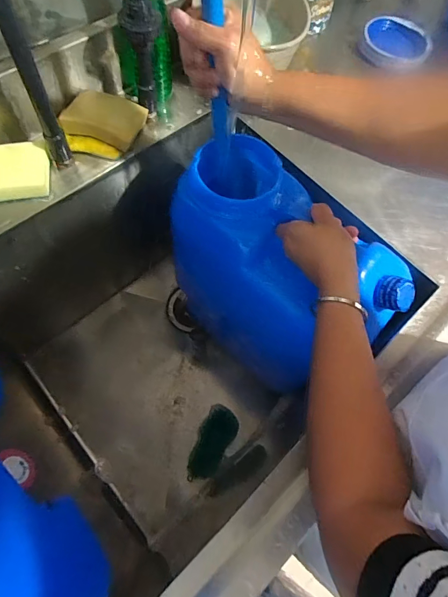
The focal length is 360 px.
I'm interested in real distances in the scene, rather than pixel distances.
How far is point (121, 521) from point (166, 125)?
0.662 metres

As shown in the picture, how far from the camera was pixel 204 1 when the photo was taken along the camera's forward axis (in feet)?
1.009

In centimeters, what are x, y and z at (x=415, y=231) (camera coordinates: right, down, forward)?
(26.9, -9.6, 51.5)

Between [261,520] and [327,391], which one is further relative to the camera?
[261,520]

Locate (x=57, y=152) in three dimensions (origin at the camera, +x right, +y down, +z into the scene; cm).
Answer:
(-22.6, -19.9, 47.7)

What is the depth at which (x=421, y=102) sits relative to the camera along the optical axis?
0.319m

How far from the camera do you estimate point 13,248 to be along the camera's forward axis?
49.5 centimetres

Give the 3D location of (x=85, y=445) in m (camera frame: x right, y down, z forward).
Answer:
(-0.260, 0.274, 0.691)

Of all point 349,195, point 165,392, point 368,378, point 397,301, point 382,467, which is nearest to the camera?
point 382,467

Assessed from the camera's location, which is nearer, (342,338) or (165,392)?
(342,338)

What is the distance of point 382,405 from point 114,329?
590 millimetres

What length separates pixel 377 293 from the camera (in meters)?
0.415

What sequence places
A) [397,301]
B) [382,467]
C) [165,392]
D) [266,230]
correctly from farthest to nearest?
[165,392], [266,230], [397,301], [382,467]

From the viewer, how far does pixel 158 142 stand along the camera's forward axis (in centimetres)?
54.1

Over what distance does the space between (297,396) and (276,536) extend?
321mm

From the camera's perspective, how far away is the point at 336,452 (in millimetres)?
289

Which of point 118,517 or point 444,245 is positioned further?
point 118,517

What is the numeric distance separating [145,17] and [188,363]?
0.593m

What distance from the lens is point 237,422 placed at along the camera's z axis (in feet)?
2.449

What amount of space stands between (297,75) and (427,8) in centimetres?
104.2

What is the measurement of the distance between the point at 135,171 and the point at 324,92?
31.4 centimetres

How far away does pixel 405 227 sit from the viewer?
1.689 feet

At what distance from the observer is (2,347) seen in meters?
0.721
